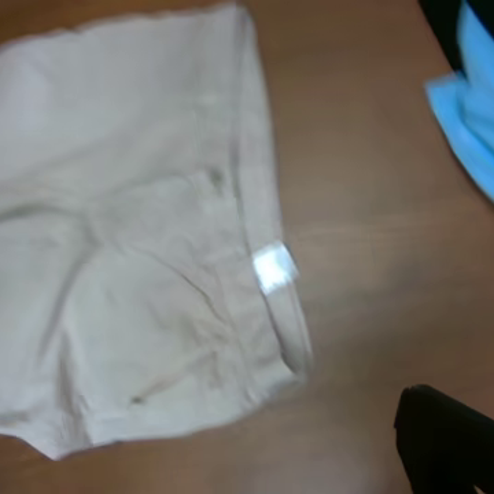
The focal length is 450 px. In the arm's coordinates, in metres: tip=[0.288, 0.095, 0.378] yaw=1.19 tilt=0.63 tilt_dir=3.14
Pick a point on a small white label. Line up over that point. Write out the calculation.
Small white label: at (272, 260)
Going straight down, the gripper lands at: (285, 332)
Gap right in the picture ≈ -0.012 m
Gap up in the picture ≈ 0.077 m
Picture right, in the arm's axes = (cos(yaw), sin(yaw)) = (cos(1.19), sin(1.19)) = (0.372, 0.928)
Picture up, in the arm's axes = (-sin(yaw), cos(yaw)) = (-0.928, 0.372)
Move = gap right · picture right + gap up · picture up = -0.012 · (0.372, 0.928) + 0.077 · (-0.928, 0.372) = (-0.076, 0.018) m
Goal = tip + move = (0.288, 0.095) + (-0.076, 0.018) = (0.212, 0.113) m
Length of the move = √((-0.076)² + 0.018²) = 0.078 m
Lined up before the move (within 0.02 m)? 0.078 ≥ 0.02, so no
